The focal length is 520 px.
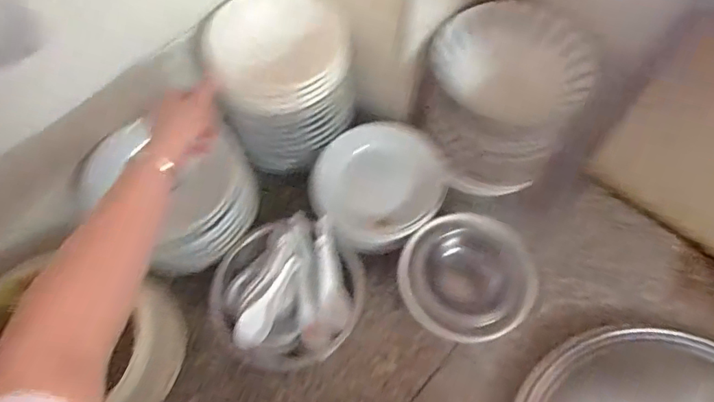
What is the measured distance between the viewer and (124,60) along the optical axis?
64.2 cm

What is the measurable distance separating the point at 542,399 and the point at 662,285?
27.4 cm

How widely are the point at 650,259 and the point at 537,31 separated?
1.268 ft

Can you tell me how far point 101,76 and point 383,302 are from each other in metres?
0.468

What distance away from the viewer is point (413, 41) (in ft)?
2.175

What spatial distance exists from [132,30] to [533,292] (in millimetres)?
599

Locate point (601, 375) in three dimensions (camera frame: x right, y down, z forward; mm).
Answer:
(301, 215, 634)

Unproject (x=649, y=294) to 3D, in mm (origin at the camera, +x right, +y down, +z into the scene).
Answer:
(430, 137, 753)

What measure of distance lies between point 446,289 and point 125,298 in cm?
40.4

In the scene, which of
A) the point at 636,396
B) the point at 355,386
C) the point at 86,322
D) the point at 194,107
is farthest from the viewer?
the point at 355,386

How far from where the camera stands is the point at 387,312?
741mm

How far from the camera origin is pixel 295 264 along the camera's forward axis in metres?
0.719

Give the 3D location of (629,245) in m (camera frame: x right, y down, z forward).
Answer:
(0.418, 0.068, 0.789)

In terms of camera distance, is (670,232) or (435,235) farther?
(670,232)

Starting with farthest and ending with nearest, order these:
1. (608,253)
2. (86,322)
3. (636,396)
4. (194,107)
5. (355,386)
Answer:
1. (608,253)
2. (355,386)
3. (636,396)
4. (194,107)
5. (86,322)

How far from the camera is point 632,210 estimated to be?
806 millimetres

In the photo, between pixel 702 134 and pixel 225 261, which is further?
pixel 702 134

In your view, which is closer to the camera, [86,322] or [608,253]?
[86,322]

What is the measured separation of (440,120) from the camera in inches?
28.23

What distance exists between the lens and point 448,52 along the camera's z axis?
694 millimetres

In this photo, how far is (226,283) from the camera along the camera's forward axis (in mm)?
725

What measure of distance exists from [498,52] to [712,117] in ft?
1.366

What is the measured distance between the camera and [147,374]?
0.694 metres
